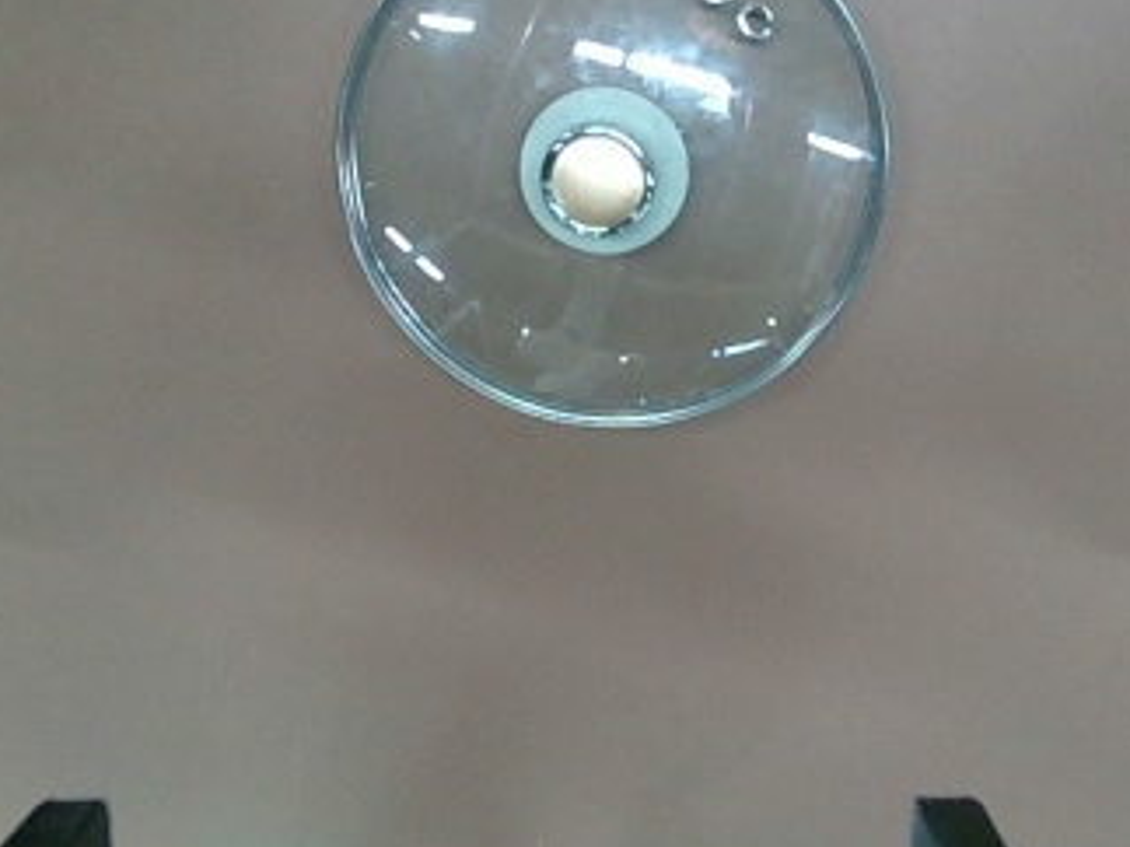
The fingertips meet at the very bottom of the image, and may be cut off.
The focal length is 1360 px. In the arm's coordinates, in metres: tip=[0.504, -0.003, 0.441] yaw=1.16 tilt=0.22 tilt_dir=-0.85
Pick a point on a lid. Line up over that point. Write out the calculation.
Lid: at (610, 145)
Going straight down, the gripper lands at: (670, 177)
Gap right in the image ≈ -0.023 m
Gap up in the image ≈ 0.016 m
Image right, in the arm's axes = (cos(yaw), sin(yaw)) = (cos(1.16), sin(1.16)) = (0.399, 0.917)
Image up, in the arm's axes = (-sin(yaw), cos(yaw)) = (-0.917, 0.399)
Move = gap right × image right + gap up × image up = -0.023 × (0.399, 0.917) + 0.016 × (-0.917, 0.399) = (-0.024, -0.015) m
Goal = tip + move = (0.504, -0.003) + (-0.024, -0.015) = (0.480, -0.018) m
Length of the move = √((-0.024)² + (-0.015)²) = 0.028 m
Lined up already (within 0.02 m)? 0.028 ≥ 0.02, so no
